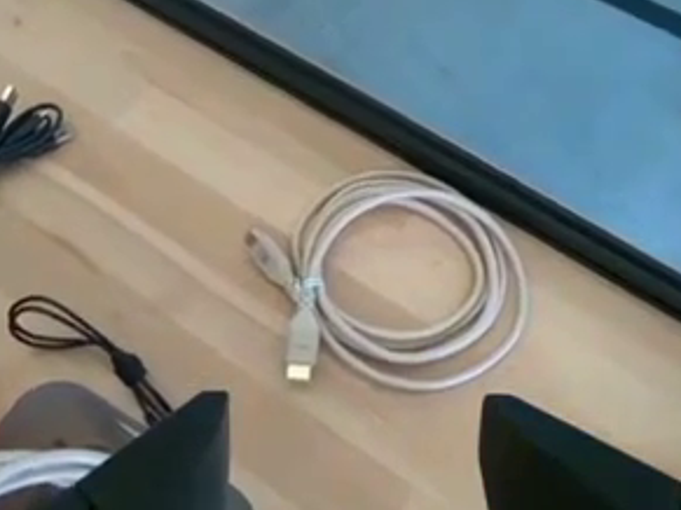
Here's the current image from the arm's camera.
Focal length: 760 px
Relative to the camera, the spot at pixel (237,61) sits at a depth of 23in.
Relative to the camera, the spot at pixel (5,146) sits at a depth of 20in.
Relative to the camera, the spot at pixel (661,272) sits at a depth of 20in.
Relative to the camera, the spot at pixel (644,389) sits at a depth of 19in.
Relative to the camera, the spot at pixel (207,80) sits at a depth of 22in.
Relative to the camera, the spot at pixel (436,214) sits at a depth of 21in.
